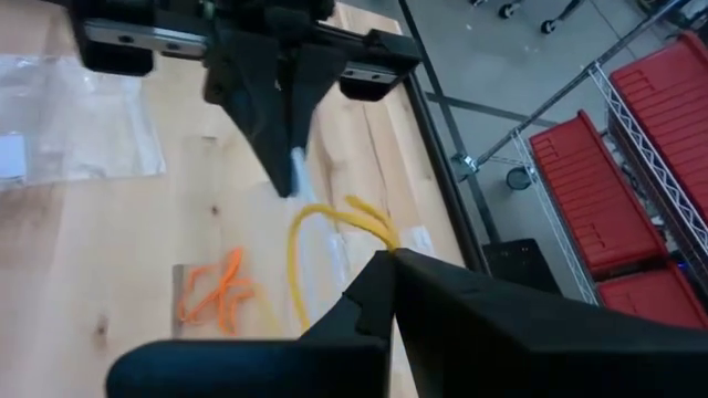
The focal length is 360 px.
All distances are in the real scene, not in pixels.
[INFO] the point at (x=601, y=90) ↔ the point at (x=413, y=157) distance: 92.3 cm
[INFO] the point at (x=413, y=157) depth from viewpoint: 55.5 cm
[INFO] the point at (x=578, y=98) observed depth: 255.3 cm
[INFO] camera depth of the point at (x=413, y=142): 57.5 cm
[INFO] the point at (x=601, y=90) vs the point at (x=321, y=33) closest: the point at (x=321, y=33)
